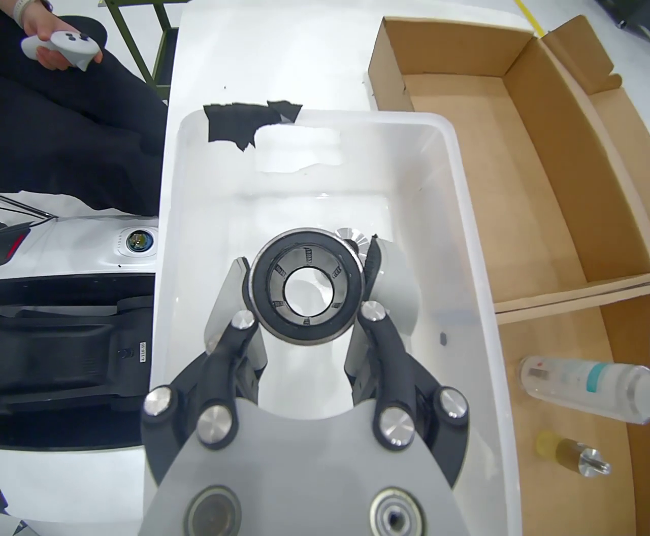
Measure how far the surface at 77,58 and the surface at 496,154 are from each other. In centimetres, please. Answer: Roughly 61.3cm in a straight line.
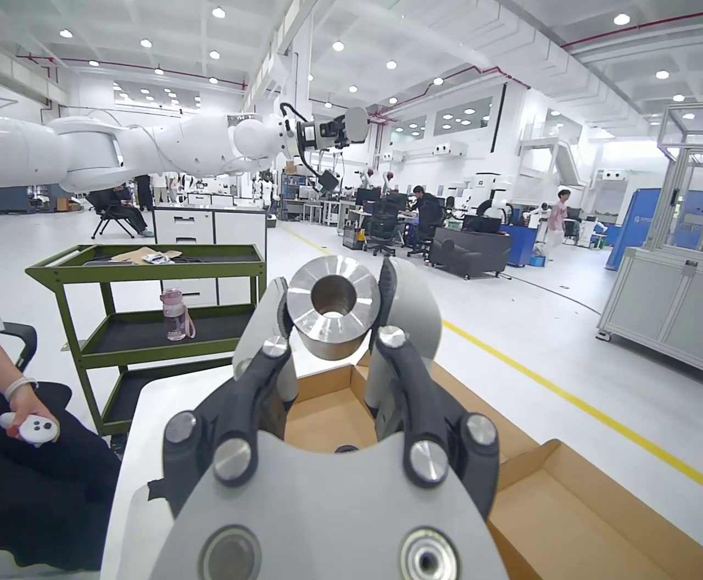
Measure how far the green cart near 137,264 and the surface at 397,453 are from each other. In centimetres, please. Answer: Roughly 104.7cm in a straight line.
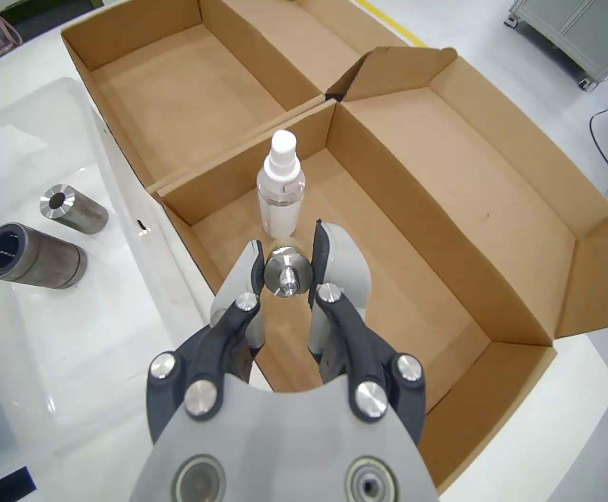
Measure how far the surface at 473,439 and the surface at 463,238 are from each other. In centimetres, please. Answer: Roughly 16.5cm in a straight line.
